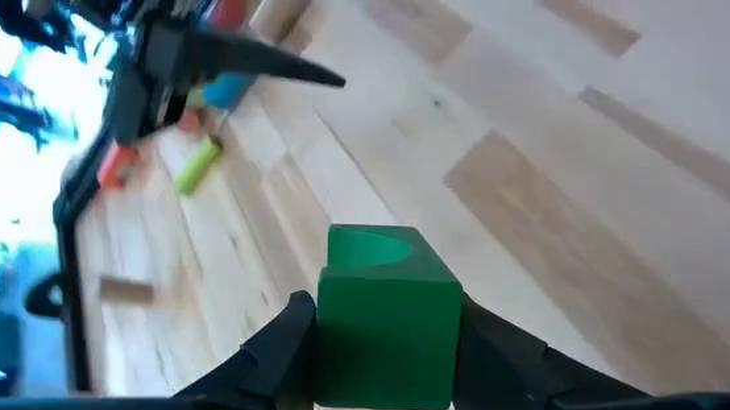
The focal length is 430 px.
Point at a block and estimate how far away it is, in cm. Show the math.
Location: (390, 289)
Edges: (318, 315), (459, 321)
Apparent size = sqrt((459 - 318)**2 + (321 - 315)**2) = 141 px
Actual size ~ 2.9 cm
Depth = focal length * actual size / apparent size = 430 * 2.9 / 141 = 8.8 cm
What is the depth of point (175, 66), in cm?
18.4
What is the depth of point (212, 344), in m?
0.411
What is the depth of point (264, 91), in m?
0.458
